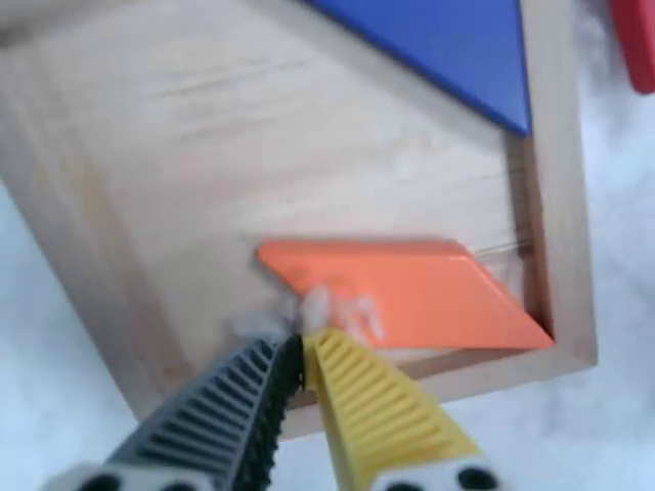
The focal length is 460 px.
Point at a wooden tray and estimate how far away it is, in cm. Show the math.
Pixel: (178, 132)
Edges: (24, 213), (583, 183)
Size in the image = √((583 - 24)² + (213 - 183)²) = 560 px
True size ≈ 12.8 cm
Depth = focal length × true size / size in the image = 460 × 12.8 / 560 = 10.5 cm
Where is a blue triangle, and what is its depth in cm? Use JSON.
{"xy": [465, 43], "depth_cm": 9.1}
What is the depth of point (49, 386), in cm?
12.5
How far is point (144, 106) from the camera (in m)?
0.100
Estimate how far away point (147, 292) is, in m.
0.115
